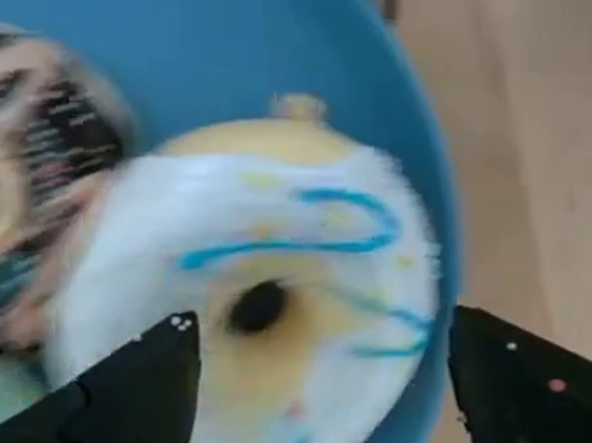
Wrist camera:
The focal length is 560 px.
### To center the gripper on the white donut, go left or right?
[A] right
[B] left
[B] left

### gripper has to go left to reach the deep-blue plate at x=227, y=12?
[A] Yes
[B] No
[A] Yes

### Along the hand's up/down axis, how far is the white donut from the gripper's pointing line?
Up: 0.3 cm.

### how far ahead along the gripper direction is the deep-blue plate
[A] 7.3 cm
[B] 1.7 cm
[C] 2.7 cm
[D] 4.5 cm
[D] 4.5 cm

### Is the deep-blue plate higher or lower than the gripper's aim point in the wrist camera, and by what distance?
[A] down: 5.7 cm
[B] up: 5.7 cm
[B] up: 5.7 cm

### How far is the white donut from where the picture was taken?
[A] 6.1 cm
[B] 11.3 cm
[B] 11.3 cm

